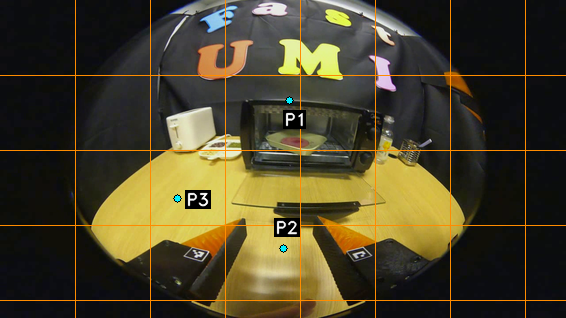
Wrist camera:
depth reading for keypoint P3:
23.4 cm
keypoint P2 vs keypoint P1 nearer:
keypoint P2
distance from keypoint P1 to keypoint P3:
33.3 cm
